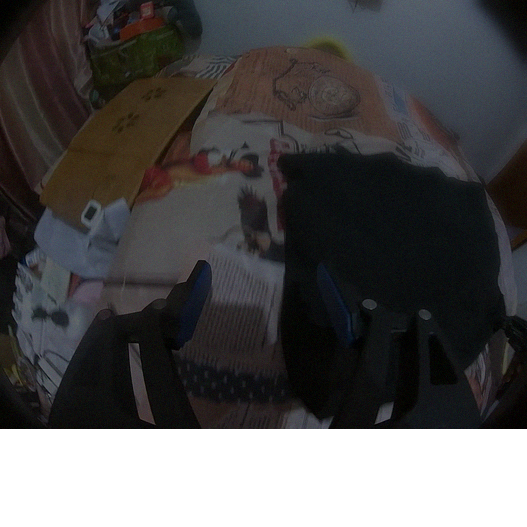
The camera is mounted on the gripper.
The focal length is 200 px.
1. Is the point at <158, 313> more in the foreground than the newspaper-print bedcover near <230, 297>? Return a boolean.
true
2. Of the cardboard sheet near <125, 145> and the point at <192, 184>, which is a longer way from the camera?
the cardboard sheet near <125, 145>
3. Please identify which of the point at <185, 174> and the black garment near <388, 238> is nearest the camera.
the black garment near <388, 238>
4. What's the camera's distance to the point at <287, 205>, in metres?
0.197 m
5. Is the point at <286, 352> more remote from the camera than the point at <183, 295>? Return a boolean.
true
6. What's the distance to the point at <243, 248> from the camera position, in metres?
0.186 m
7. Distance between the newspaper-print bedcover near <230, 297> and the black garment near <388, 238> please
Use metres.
0.163 m
